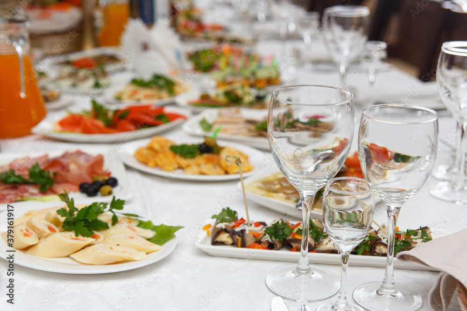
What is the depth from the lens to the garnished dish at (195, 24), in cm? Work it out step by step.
Edges: (172, 26), (223, 26)
True size parallel to the image plane ≈ 18.4 cm
Size in pixels = 223 - 172 = 51 px
Focal length ≈ 970 px
Distance from the camera = focal length · true size / size in pixels = 970 · 18.4 / 51 = 350.0 cm
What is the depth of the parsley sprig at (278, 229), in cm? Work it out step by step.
Edges: (270, 239), (288, 222)
True size parallel to the image plane ≈ 2.6 cm
Size in pixels = √((288 - 270)² + (239 - 222)²) = 25 px
Distance from the camera = focal length · true size / size in pixels = 970 · 2.6 / 25 = 100.9 cm
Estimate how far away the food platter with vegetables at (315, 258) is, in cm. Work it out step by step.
Edges: (201, 225), (443, 236)
True size parallel to the image plane ≈ 24.9 cm
Size in pixels = √((443 - 201)² + (236 - 225)²) = 242 px
Distance from the camera = focal length · true size / size in pixels = 970 · 24.9 / 242 = 99.8 cm
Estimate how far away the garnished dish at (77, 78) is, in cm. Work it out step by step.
Edges: (53, 81), (109, 80)
True size parallel to the image plane ≈ 11.2 cm
Size in pixels = √((109 - 53)² + (81 - 80)²) = 56 px
Distance from the camera = focal length · true size / size in pixels = 970 · 11.2 / 56 = 194.0 cm
